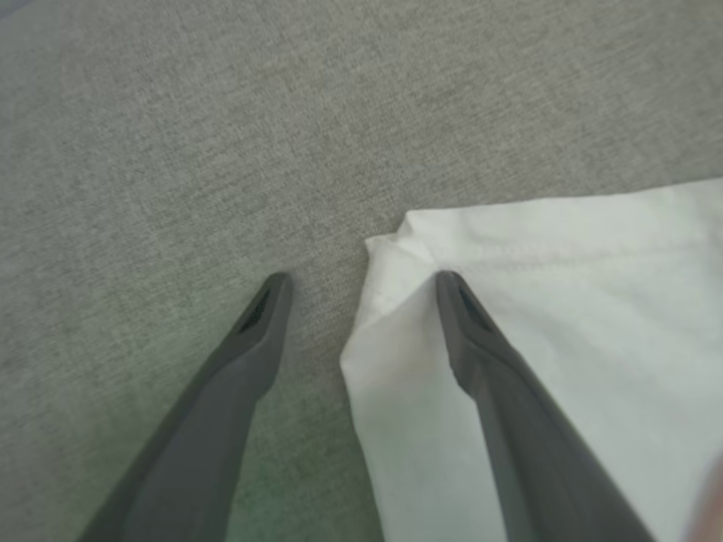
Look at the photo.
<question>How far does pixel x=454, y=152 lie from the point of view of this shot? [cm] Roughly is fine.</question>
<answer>9 cm</answer>
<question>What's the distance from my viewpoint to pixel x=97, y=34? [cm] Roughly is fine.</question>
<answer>9 cm</answer>
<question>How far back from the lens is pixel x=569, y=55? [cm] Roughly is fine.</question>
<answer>10 cm</answer>
